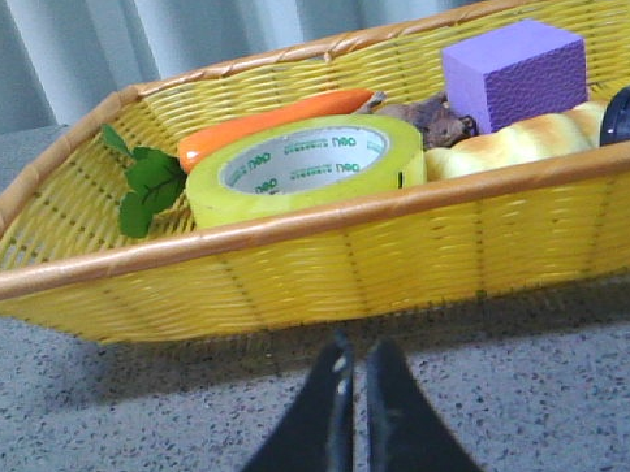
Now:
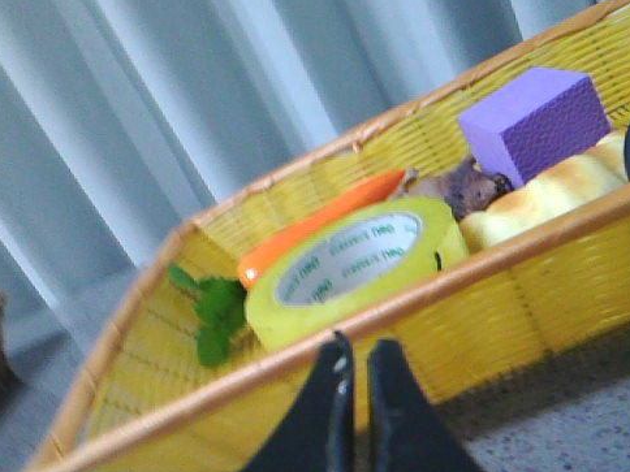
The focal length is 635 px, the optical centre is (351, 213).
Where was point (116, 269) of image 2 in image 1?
[36, 124]
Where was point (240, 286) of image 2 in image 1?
[176, 163]
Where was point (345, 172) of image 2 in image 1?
[310, 78]
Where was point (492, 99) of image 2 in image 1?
[481, 39]
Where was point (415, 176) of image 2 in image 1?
[382, 100]
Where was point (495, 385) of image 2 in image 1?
[422, 313]
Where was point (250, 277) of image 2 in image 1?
[190, 156]
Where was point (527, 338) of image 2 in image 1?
[468, 274]
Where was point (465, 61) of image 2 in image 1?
[452, 2]
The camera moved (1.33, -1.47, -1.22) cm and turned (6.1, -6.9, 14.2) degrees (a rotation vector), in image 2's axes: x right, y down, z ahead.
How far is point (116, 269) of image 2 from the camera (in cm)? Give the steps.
Match in image 1: (36, 124)
Lens distortion: small
Corrected for the turn = (36, 124) rotated by (-6.1, 6.9, -14.2) degrees = (123, 261)
Shift in y = 261 − 269 = -8 px, too small to triangulate
Estimated depth ≈ 76.5 cm
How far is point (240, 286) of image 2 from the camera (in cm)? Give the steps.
Match in image 1: (176, 163)
Lens distortion: small
Corrected for the turn = (176, 163) rotated by (-6.1, 6.9, -14.2) degrees = (257, 265)
Shift in y = 265 − 286 = -21 px
Pixels from centre = 265 − 213 = 52 px
Depth = (focal length × move down − pixels from centre × move ahead) ÷ shift = (635 × (-1.47) − 52 × (-1.22)) ÷ (-21) = (-933.45 − (-63.44)) ÷ (-21) = -870.01 ÷ (-21) = 41.4 cm
